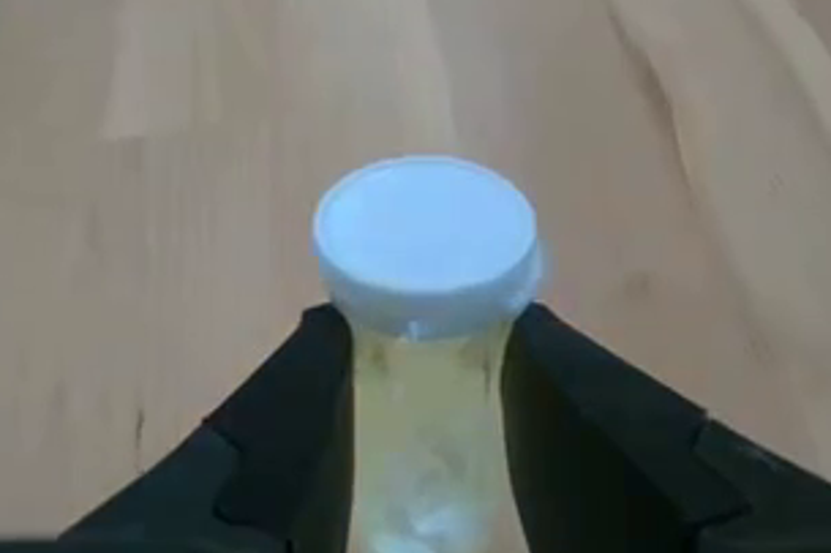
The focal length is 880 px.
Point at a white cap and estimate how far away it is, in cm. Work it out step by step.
Position in the image: (426, 224)
Opposite edges: (318, 260), (535, 233)
Apparent size = √((535 − 318)² + (260 − 233)²) = 219 px
Real size ≈ 2.6 cm
Distance = focal length × real size ÷ apparent size = 880 × 2.6 ÷ 219 = 10.4 cm
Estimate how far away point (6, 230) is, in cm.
22.3
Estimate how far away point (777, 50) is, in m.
0.225
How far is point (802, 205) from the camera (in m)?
0.190
